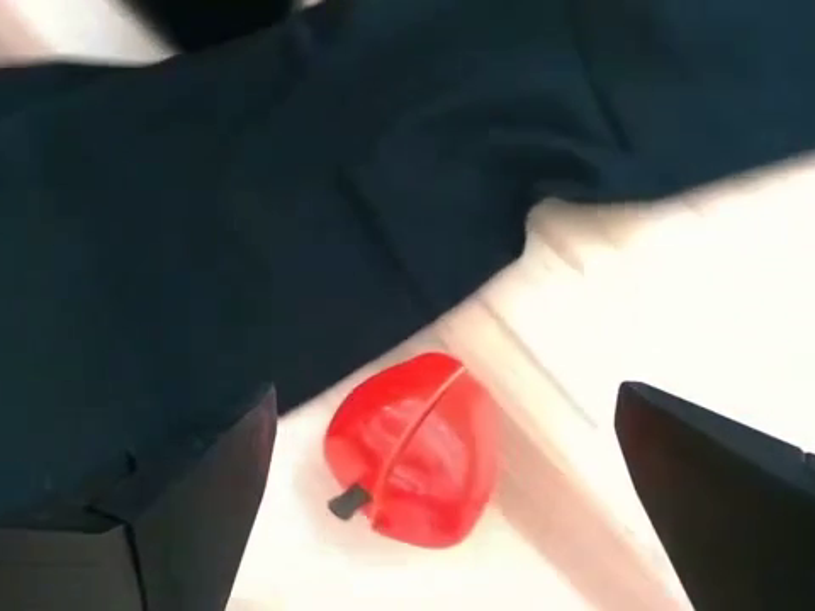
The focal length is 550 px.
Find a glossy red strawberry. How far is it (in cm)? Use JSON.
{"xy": [411, 448], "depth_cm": 16.5}
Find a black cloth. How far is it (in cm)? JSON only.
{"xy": [204, 255], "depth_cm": 22.2}
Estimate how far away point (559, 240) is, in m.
0.23
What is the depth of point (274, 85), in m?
0.23
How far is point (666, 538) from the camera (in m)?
0.09
